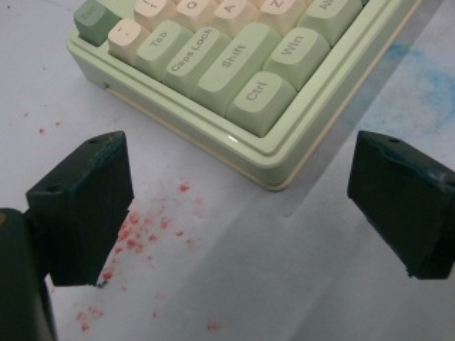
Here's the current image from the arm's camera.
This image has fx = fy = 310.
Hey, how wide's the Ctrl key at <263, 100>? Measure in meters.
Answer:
0.023 meters
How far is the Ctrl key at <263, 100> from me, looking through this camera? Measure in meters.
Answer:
0.110 meters
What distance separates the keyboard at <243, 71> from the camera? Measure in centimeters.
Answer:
11.9 centimeters
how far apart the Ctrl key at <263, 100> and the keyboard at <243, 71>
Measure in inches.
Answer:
0.7 inches
